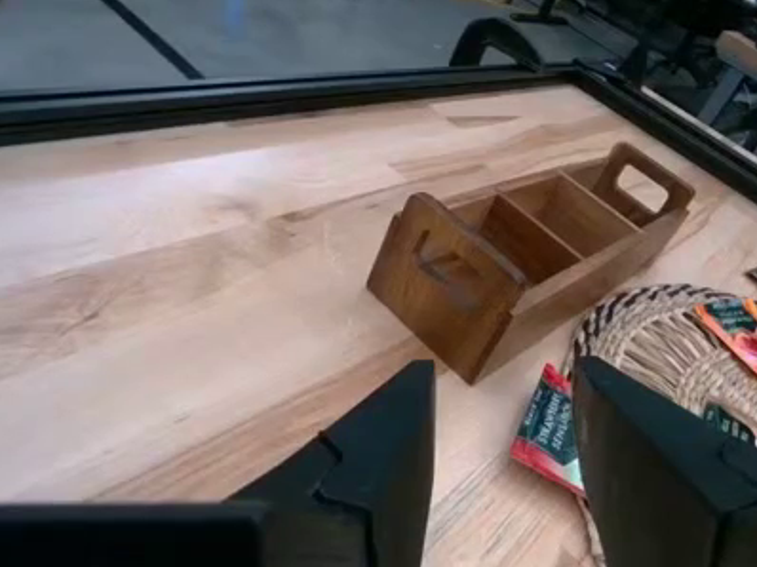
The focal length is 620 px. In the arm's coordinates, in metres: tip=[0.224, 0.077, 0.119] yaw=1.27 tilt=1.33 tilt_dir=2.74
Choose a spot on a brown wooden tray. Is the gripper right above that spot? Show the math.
Brown wooden tray: pixel (497, 263)
Where the gripper would land: below the picture
Gap right in the picture ~ 0.034 m
Gap up in the picture ~ 0.144 m
Picture right, in the arm's axes = (cos(yaw), sin(yaw)) = (cos(1.27), sin(1.27)) = (0.296, 0.955)
Picture up, in the arm's axes = (-sin(yaw), cos(yaw)) = (-0.955, 0.296)
Move = gap right * picture right + gap up * picture up = 0.034 * (0.296, 0.955) + 0.144 * (-0.955, 0.296) = (-0.127, 0.075) m
New position = tip + move = (0.224, 0.077) + (-0.127, 0.075) = (0.097, 0.152) m
Distance to move = sqrt((-0.127)**2 + 0.075**2) = 0.147 m
Lined up (within 0.02 m)? 0.147 >= 0.02, so no
